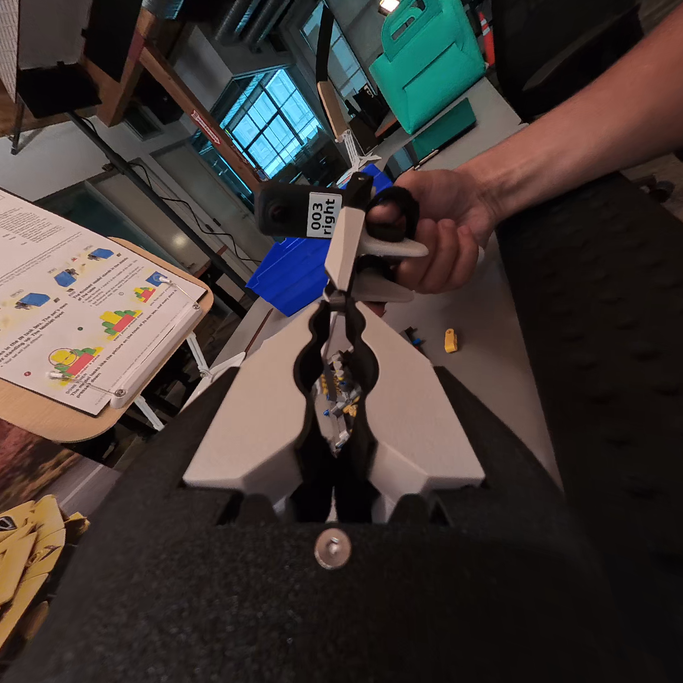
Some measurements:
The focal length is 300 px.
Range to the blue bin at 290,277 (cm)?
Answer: 53.7
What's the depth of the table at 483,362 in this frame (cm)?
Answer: 23.0
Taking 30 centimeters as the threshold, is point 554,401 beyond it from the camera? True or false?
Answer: False.
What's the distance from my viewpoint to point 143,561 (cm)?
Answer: 5.1
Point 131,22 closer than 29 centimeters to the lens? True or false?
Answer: False.
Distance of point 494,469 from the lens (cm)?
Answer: 6.7
